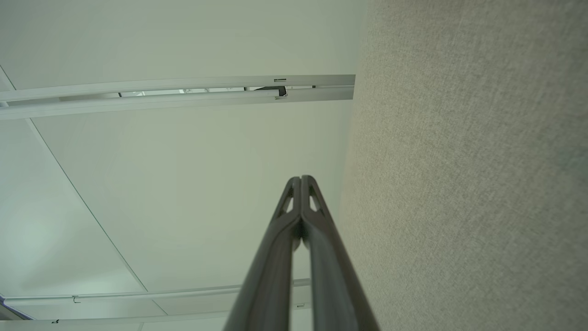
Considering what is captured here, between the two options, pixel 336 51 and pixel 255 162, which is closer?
pixel 336 51

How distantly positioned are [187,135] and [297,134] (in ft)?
1.143

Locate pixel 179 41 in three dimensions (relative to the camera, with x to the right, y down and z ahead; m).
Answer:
(-0.297, -0.326, 0.582)

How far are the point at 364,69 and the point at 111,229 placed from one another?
1.074 metres

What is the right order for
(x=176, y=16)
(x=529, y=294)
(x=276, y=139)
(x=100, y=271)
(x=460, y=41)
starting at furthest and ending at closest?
(x=100, y=271) > (x=276, y=139) > (x=176, y=16) > (x=460, y=41) > (x=529, y=294)

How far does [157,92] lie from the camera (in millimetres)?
631

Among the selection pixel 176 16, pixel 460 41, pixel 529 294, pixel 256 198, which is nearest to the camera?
pixel 529 294

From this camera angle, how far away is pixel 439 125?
0.173 m

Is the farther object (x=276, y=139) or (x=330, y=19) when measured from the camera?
(x=276, y=139)

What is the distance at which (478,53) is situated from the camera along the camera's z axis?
0.447 feet

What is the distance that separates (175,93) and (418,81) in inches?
25.07

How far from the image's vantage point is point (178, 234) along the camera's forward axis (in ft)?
3.056

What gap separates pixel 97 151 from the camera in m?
0.705

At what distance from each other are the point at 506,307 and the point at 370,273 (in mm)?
210

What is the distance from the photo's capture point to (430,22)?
17.7cm

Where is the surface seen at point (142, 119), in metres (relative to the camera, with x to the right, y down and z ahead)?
(-0.451, -0.138, 0.668)

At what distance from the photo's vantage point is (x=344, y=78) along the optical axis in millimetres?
668

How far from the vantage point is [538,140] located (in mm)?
108

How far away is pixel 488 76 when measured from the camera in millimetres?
131

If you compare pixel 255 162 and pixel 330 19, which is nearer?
pixel 330 19

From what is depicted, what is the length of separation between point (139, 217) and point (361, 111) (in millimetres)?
912

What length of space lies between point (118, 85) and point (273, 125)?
1.455ft

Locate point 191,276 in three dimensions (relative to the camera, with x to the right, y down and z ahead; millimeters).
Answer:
(-493, 531, 1087)
